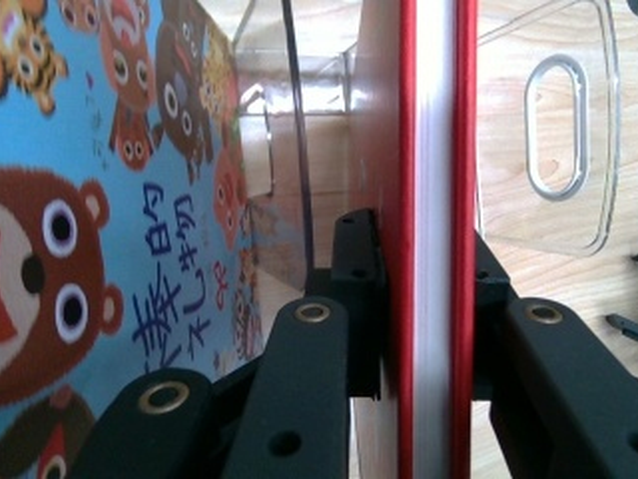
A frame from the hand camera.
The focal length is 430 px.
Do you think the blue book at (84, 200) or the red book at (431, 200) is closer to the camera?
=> the red book
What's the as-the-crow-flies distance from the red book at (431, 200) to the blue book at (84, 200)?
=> ~3.2 inches
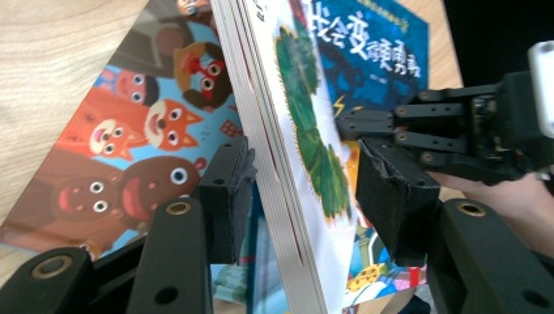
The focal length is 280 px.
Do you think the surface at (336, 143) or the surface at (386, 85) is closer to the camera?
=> the surface at (336, 143)
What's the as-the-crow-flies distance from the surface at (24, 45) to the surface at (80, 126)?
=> ~2.1 inches
